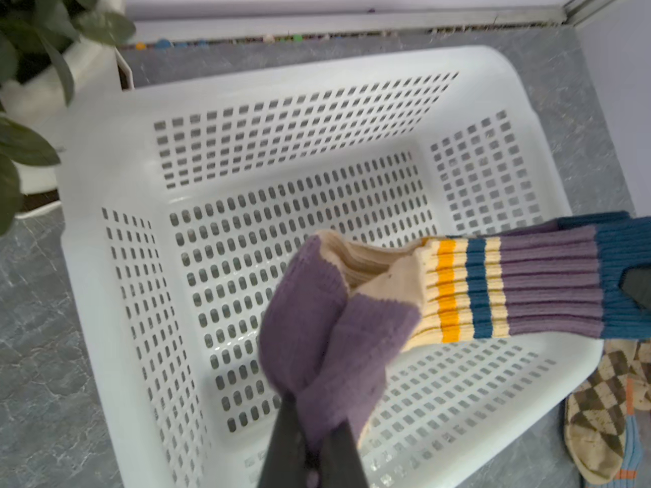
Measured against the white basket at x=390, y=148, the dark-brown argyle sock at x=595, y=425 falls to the right in the image.
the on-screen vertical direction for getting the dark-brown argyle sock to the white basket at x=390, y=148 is up
